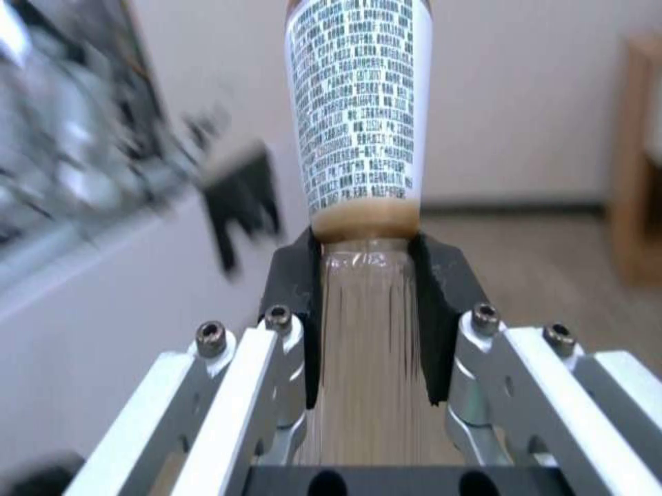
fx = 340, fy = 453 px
the point at (606,54) depth:
96 centimetres.
the point at (278,111) distance to camera:
160 centimetres.
the point at (429,213) to the point at (294,207) dist:
57 centimetres.
